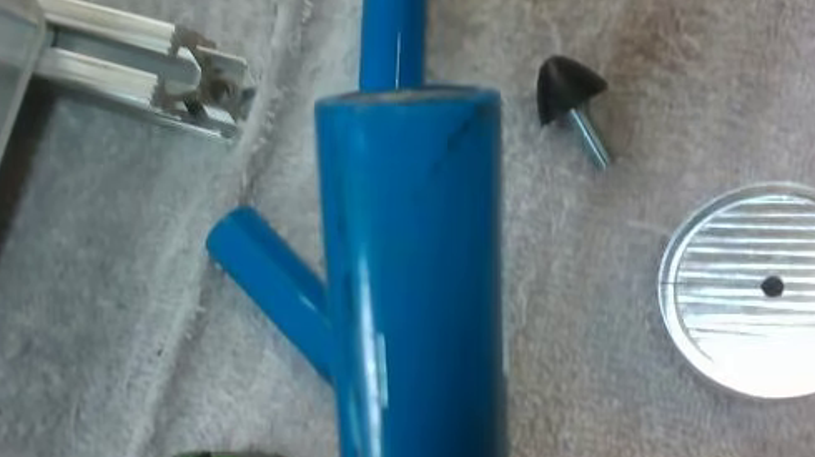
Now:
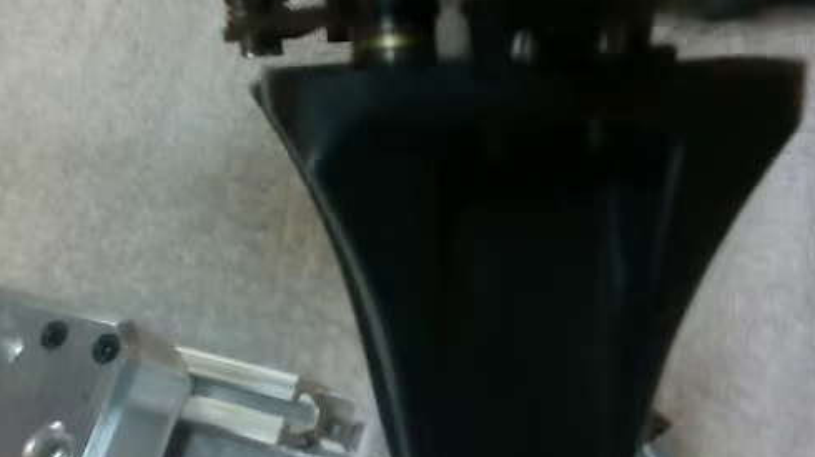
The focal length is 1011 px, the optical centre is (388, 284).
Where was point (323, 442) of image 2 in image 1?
[207, 109]
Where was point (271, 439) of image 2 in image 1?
[145, 100]
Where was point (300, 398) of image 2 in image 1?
[178, 52]
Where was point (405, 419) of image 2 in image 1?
moved
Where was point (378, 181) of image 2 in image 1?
out of view
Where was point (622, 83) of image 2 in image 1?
out of view
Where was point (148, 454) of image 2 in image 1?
out of view
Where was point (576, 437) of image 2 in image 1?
moved
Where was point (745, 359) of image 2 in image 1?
[700, 15]
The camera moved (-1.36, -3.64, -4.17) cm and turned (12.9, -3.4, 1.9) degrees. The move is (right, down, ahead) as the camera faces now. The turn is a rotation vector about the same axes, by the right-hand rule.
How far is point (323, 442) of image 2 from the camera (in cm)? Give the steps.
Match in image 1: (207, 109)
Lens distortion: small
With the camera's turn undone = (207, 109) rotated by (-12.9, 3.4, -1.9) degrees = (269, 344)
Parallax in y = 344 − 442 = -98 px
Pixels from centre = 344 − 284 = 60 px
Depth = (focal length × move down − pixels from centre × move ahead) / parallax = (1011 × (-3.64) − 60 × (-4.17)) / (-98) = (-3680.04 − (-250.2)) / (-98) = -3429.84 / (-98) = 35.0 cm
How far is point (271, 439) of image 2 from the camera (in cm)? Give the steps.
Match in image 1: (145, 100)
Lens distortion: small
With the camera's turn undone = (145, 100) rotated by (-12.9, 3.4, -1.9) degrees = (209, 337)
Parallax in y = 337 − 439 = -102 px
Pixels from centre = 337 − 284 = 53 px
Depth = (focal length × move down − pixels from centre × move ahead) / parallax = (1011 × (-3.64) − 53 × (-4.17)) / (-102) = (-3680.04 − (-221.01)) / (-102) = -3459.03 / (-102) = 33.9 cm
